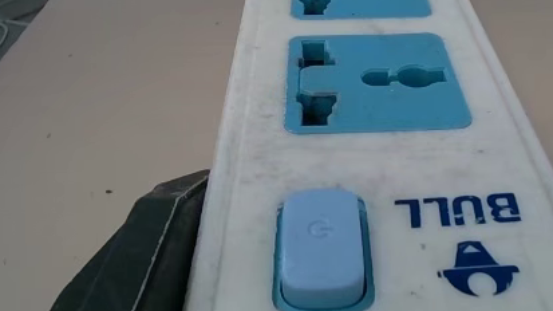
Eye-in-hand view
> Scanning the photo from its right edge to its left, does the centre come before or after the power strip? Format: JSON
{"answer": "after"}
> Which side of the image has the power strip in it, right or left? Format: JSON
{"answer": "right"}
